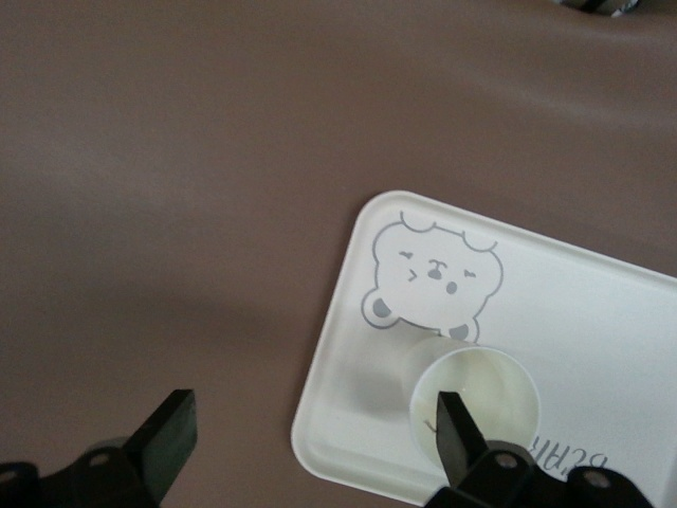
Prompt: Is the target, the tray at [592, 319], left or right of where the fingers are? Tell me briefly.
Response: Right for the tray at [592, 319].

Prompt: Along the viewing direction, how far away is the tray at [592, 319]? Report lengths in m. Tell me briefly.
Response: Somewhere near 0.318 meters.

